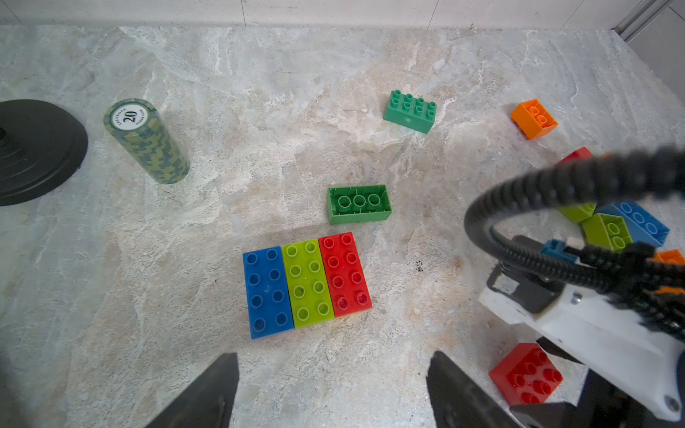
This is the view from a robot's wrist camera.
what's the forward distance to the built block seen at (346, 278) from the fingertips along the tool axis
9.4 centimeters
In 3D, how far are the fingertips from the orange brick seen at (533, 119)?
39.6 centimeters
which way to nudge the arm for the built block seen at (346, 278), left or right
right
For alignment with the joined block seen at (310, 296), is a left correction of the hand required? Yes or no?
yes
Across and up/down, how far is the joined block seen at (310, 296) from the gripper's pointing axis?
left 1.8 centimeters, down 4.4 centimeters
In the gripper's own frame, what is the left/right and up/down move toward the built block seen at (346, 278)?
right 1.0 centimeters, down 3.8 centimeters
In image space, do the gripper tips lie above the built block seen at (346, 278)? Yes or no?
no
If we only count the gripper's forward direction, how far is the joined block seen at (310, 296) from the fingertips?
8.0 centimeters
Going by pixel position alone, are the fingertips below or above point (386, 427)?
above
